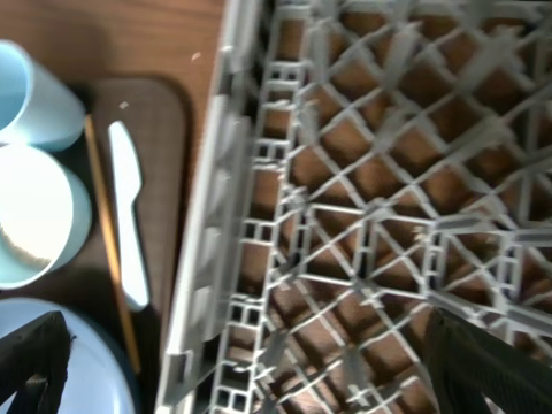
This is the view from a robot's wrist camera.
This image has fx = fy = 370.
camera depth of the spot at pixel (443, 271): 0.283 metres
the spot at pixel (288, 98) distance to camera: 0.315 metres
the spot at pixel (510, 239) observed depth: 0.277 metres
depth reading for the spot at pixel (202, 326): 0.254 metres
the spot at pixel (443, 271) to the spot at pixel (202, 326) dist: 0.179 metres
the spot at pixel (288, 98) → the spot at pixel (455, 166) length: 0.141 metres
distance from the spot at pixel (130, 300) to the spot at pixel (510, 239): 0.302 metres
